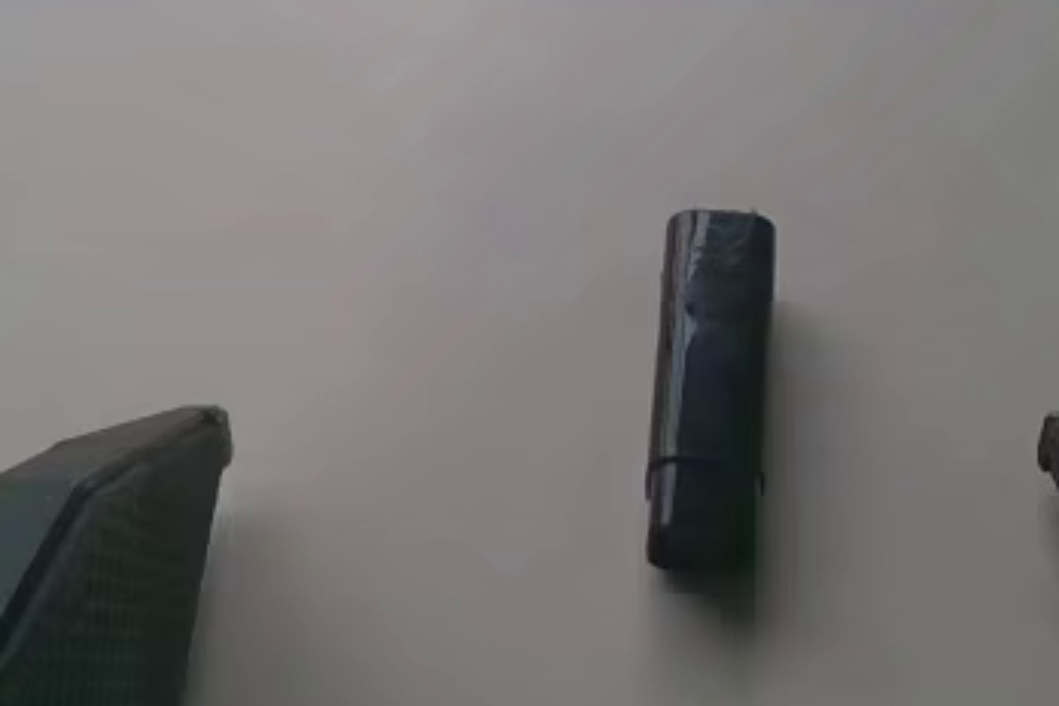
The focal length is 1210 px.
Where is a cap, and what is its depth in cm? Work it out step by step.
Pixel: (710, 387)
Opposite edges: (698, 572), (720, 211)
Apparent size = √((720 - 698)² + (572 - 211)²) = 362 px
Actual size ≈ 3.1 cm
Depth = focal length · actual size / apparent size = 1210 · 3.1 / 362 = 10.4 cm
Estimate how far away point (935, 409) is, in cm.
10.8
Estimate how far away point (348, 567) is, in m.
0.10
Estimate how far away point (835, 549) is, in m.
0.10
